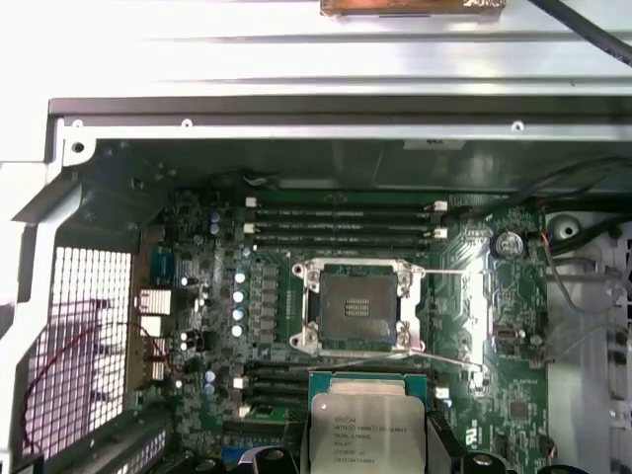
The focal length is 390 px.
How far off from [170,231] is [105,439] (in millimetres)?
151

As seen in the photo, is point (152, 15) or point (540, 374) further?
point (152, 15)

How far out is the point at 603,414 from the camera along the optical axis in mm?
298

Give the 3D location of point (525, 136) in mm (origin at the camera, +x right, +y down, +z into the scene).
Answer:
(85, -43, 157)

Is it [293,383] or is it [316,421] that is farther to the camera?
[293,383]

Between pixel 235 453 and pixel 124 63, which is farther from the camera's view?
pixel 124 63

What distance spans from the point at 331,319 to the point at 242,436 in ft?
0.373

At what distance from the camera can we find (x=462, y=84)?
32.8cm

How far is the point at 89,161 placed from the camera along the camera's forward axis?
176 millimetres

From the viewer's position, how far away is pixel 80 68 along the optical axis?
35.3 centimetres

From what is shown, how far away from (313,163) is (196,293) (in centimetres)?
14.9

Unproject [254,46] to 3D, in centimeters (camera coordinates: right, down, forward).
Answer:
(-5.5, -17.3, 34.4)

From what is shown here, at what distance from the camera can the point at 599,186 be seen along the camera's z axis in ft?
0.887

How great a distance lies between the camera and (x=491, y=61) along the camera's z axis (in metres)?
0.328

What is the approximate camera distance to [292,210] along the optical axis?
307mm

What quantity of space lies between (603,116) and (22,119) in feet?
0.811

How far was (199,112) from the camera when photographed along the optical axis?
166 millimetres

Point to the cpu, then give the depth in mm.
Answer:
(367, 431), 134 mm
